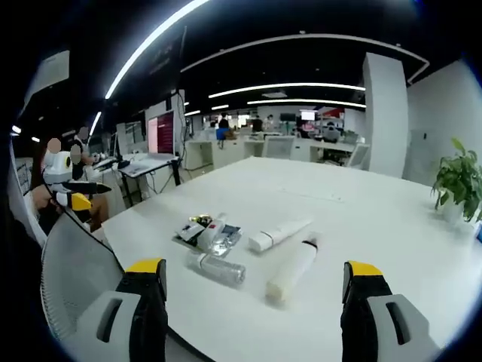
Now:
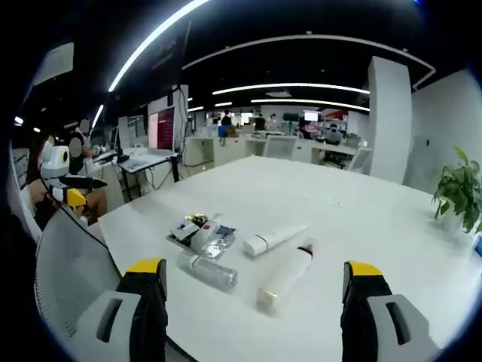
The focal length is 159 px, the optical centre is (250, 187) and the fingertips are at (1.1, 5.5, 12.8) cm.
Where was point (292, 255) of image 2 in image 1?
[297, 249]
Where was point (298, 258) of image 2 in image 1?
[303, 252]
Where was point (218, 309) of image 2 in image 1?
[226, 305]
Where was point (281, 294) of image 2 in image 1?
[289, 287]
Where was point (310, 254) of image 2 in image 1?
[315, 247]
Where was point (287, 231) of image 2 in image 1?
[291, 227]
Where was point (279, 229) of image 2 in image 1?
[283, 225]
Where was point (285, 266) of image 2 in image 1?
[290, 260]
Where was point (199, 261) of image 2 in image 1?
[206, 259]
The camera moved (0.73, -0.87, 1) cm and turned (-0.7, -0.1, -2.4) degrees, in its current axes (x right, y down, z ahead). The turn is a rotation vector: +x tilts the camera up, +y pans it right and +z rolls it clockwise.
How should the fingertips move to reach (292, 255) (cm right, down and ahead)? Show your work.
Match in image 1: (297, 249)
Lens distortion: small
With the camera's turn undone = (297, 249) rotated by (0.7, 0.1, 2.4) degrees = (294, 249)
Disparity in y = 249 − 255 = -6 px, too small to triangulate
Estimated depth ≈ 26.9 cm
Right of the camera ≈ 7.6 cm
Down from the camera ≈ 12.5 cm
Offset = (right, down, depth) − fingertips = (7.6, 12.5, 26.9) − (1.1, 5.5, 12.8) = (6.5, 7.0, 14.1) cm
Between the fingers? no
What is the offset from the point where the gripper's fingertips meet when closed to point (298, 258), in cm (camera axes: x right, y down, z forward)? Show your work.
Match in image 1: (303, 252)
Lens distortion: small
With the camera's turn undone = (303, 252) rotated by (0.7, 0.1, 2.4) degrees = (300, 252)
Disparity in y = 252 − 258 = -6 px, too small to triangulate
Estimated depth ≈ 26.1 cm
Right of the camera ≈ 8.7 cm
Down from the camera ≈ 12.8 cm
Offset = (right, down, depth) − fingertips = (8.7, 12.8, 26.1) − (1.1, 5.5, 12.8) = (7.6, 7.3, 13.3) cm
Between the fingers? no
